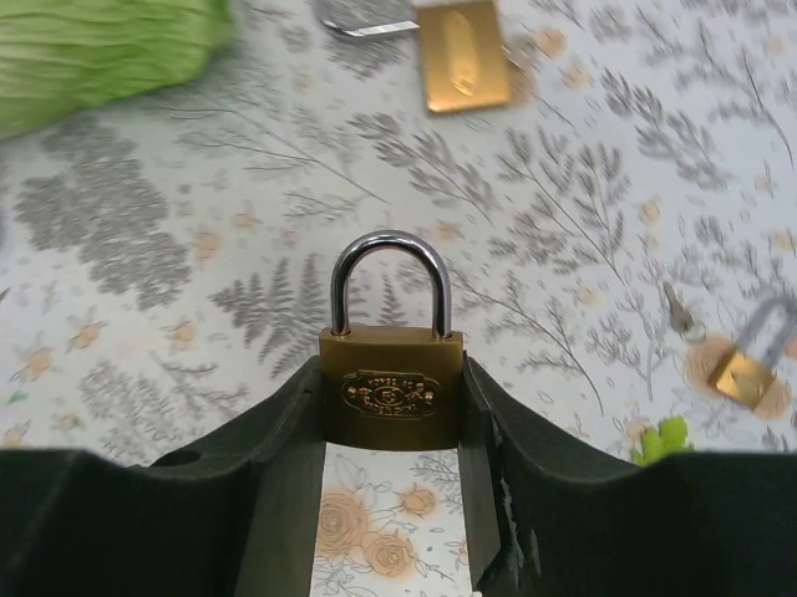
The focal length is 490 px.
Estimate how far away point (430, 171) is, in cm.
30.9
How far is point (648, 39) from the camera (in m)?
0.310
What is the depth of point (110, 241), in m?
0.307
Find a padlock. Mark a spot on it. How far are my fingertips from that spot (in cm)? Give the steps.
Where the fingertips would meet: at (394, 366), depth ≈ 14.9 cm
Padlock: at (389, 376), depth ≈ 12.9 cm
Ahead = object depth - fingertip depth = 12.9 - 14.9 = -2.0 cm
Right of the fingertips ≈ -0.1 cm
Down from the fingertips ≈ 0.0 cm
Total distance = √(ahead² + right² + down²) = √((-2.0)² + (-0.1)² + 0.0²) = 2.0 cm
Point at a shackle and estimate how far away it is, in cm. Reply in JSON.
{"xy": [382, 239], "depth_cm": 13.1}
